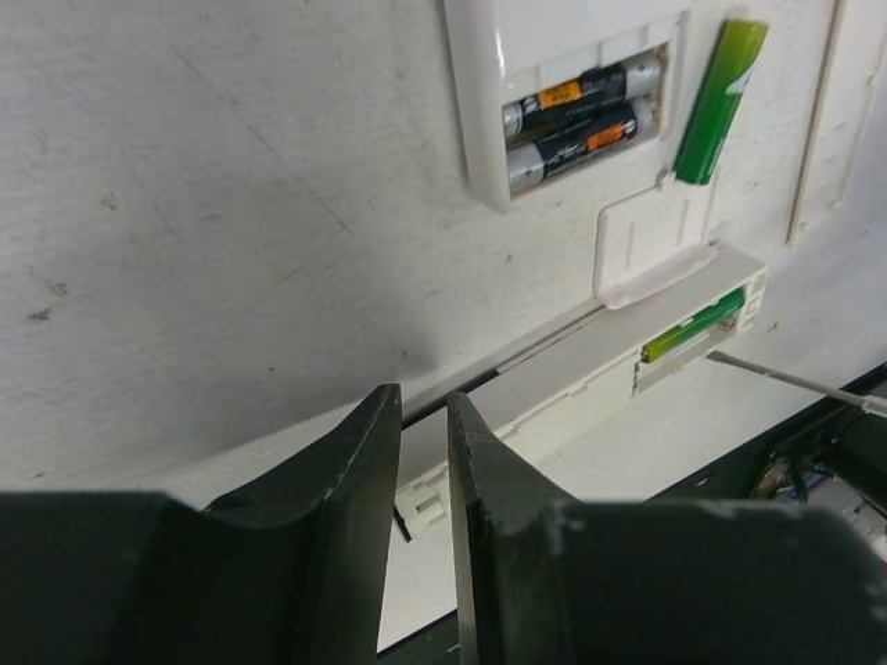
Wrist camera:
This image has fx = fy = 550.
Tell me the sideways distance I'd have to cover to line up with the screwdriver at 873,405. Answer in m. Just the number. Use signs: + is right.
+0.145
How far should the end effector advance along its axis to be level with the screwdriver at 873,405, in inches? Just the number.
0.6
